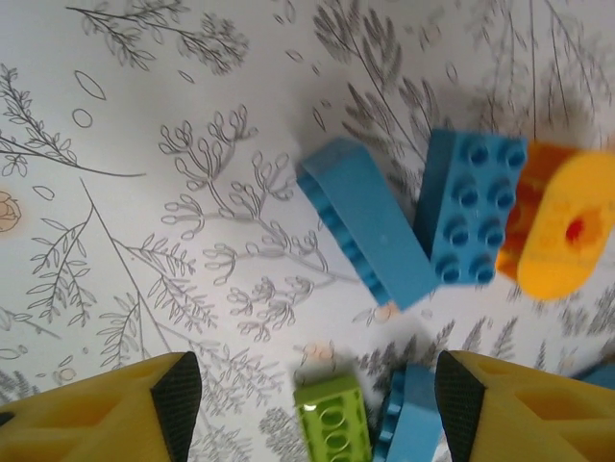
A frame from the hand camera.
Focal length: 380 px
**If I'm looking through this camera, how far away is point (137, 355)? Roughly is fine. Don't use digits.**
sixteen centimetres

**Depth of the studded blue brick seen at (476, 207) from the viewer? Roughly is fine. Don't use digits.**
fifteen centimetres

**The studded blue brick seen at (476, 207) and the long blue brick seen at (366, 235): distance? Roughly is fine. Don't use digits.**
five centimetres

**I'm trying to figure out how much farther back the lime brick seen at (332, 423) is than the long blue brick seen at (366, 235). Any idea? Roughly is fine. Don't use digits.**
five centimetres

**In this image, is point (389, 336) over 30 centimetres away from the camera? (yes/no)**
no

